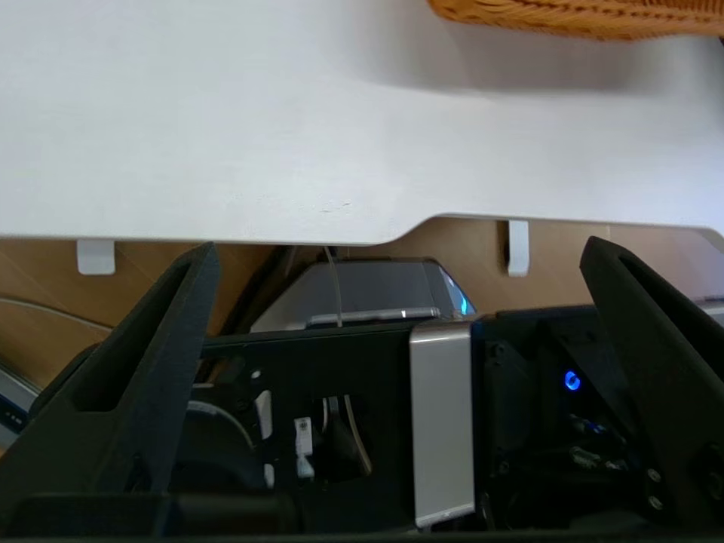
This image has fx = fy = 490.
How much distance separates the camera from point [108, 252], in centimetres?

87.7 cm

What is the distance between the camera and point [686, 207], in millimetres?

489 mm

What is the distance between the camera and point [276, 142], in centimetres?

32.7 cm

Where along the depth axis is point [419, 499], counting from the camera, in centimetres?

36.0 cm

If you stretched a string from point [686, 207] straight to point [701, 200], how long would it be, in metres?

0.026 m

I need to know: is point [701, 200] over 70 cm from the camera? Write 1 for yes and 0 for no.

0

